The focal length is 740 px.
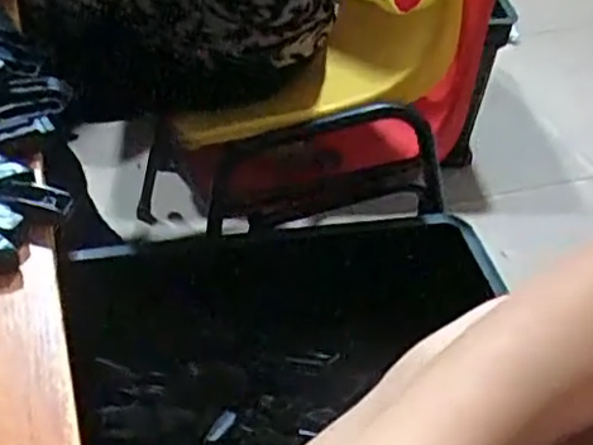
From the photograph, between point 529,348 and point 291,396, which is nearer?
point 529,348

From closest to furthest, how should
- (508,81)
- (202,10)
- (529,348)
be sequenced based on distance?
(529,348)
(202,10)
(508,81)

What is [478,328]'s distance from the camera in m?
0.34

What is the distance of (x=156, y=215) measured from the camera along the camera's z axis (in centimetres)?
124.9

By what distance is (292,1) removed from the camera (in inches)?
30.14

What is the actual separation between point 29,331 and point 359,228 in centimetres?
53.2

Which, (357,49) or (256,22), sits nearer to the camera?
(256,22)

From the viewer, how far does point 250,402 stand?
820 mm

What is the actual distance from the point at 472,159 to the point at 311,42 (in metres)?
0.64

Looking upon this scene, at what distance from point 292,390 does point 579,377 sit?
1.814 feet

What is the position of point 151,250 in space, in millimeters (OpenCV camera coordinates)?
(-164, 32, 824)

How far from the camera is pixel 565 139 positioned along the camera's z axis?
145.6 centimetres

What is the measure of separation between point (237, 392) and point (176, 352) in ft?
0.26

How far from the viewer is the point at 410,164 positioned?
35.21 inches

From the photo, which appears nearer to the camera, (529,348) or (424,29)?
(529,348)

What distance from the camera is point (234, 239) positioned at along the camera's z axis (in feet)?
2.80

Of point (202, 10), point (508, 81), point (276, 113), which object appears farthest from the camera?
point (508, 81)

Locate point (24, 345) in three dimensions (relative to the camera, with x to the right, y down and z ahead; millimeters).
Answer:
(-136, 62, 361)

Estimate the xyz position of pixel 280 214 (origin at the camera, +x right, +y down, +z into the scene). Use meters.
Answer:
(-0.021, -0.010, 0.872)

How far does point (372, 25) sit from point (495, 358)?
63.7 cm

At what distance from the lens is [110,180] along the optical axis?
4.215 ft

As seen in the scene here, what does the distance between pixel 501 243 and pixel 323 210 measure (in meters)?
0.51

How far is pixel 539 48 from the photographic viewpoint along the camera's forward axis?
5.230 ft
